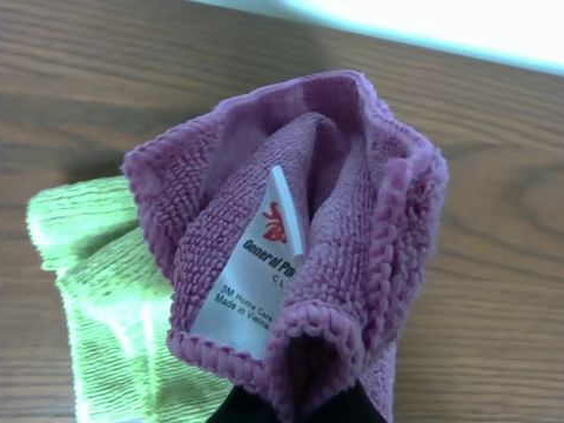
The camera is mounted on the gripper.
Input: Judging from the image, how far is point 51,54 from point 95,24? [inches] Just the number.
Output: 1.3
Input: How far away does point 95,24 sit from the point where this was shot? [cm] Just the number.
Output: 23.3
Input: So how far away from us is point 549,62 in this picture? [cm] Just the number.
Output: 29.9
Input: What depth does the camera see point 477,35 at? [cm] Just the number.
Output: 28.5
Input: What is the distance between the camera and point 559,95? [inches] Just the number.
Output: 11.3
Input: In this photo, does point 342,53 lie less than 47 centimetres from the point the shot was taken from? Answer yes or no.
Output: yes
